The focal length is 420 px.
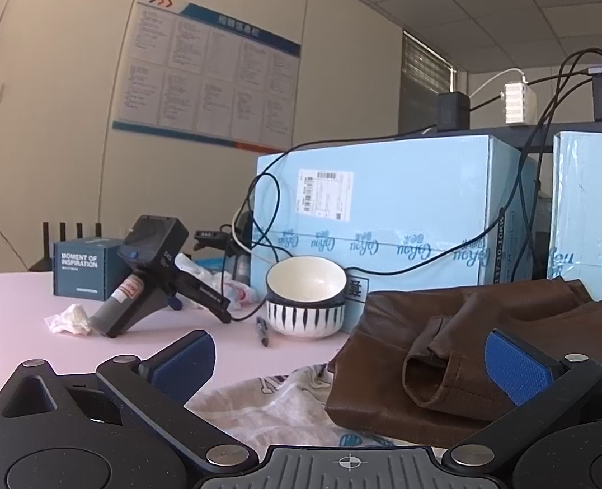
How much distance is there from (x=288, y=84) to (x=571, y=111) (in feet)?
9.09

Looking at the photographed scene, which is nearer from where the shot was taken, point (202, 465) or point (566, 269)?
point (202, 465)

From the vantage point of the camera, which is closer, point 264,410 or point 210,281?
point 264,410

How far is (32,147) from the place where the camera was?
61.23 inches

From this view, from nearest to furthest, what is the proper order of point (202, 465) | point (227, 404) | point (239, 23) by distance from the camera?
1. point (202, 465)
2. point (227, 404)
3. point (239, 23)

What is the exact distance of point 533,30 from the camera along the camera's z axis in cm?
279.8

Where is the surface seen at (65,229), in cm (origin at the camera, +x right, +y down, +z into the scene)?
(-102.3, -5.8, 160.3)

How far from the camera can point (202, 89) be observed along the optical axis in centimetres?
211.7

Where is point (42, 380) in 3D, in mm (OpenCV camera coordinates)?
(-62, 32, 81)

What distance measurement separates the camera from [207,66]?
2.12 meters

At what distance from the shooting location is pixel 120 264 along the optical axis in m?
0.68

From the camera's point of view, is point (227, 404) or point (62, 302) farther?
point (62, 302)

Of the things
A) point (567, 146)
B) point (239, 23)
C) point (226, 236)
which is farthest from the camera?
point (239, 23)

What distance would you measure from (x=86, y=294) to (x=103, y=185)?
1355 millimetres

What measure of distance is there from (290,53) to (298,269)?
2.27m

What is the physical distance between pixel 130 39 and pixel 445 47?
2.99 m

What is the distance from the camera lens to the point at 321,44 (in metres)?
2.66

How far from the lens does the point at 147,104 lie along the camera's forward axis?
1.92 metres

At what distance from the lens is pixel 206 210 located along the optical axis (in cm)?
223.3

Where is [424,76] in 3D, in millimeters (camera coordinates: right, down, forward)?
(1139, -1588, 3585)

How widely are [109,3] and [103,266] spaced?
171.9 centimetres

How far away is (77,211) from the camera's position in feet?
5.71

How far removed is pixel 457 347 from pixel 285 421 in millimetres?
131
